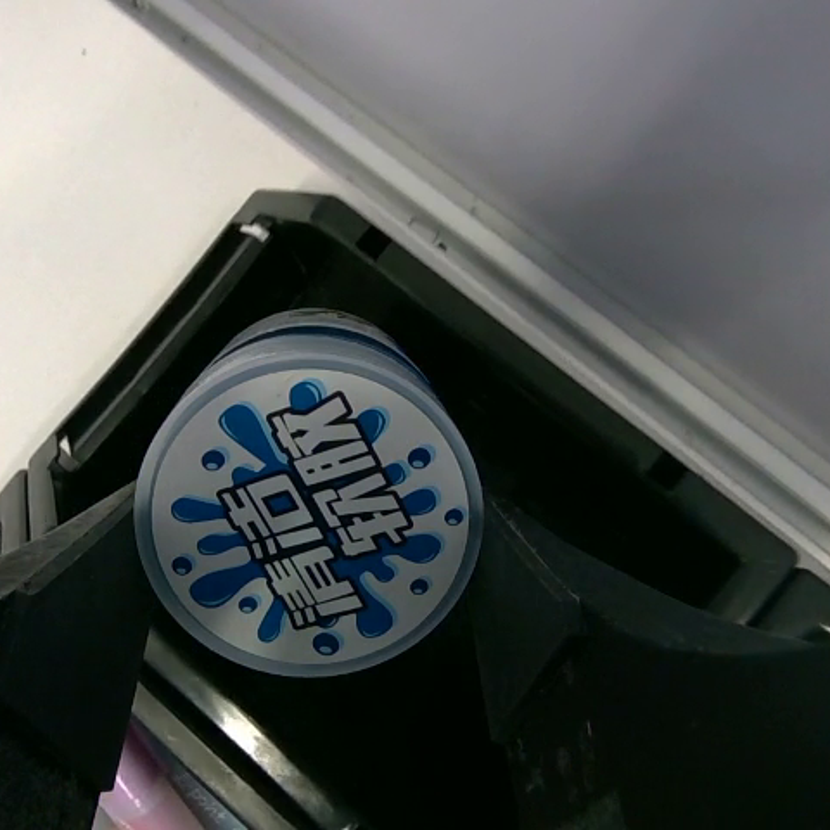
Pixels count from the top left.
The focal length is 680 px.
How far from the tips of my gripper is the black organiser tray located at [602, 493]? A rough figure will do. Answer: roughly 81 millimeters
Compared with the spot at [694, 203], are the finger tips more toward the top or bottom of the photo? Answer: bottom
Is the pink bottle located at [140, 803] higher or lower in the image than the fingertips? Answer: lower
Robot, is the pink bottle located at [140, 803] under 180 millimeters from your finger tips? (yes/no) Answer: yes
